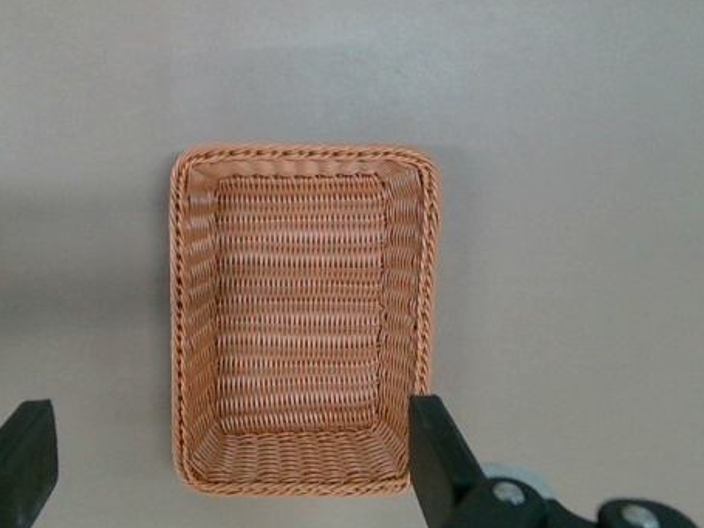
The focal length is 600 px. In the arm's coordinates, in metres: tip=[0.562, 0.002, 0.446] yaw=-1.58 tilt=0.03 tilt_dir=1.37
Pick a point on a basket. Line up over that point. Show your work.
Basket: at (305, 245)
Where the gripper would land: (271, 201)
Gap right in the picture ≈ 0.033 m
Gap up in the picture ≈ -0.045 m
Picture right, in the arm's axes = (cos(yaw), sin(yaw)) = (cos(-1.58), sin(-1.58)) = (-0.009, -1.000)
Picture up, in the arm's axes = (-sin(yaw), cos(yaw)) = (1.000, -0.009)
Move = gap right × picture right + gap up × picture up = 0.033 × (-0.009, -1.000) + (-0.045) × (1.000, -0.009) = (-0.045, -0.033) m
Target = tip + move = (0.562, 0.002) + (-0.045, -0.033) = (0.517, -0.031) m
Distance to move = √((-0.045)² + (-0.033)²) = 0.056 m
Lined up before the move (within 0.02 m)? 0.056 ≥ 0.02, so no
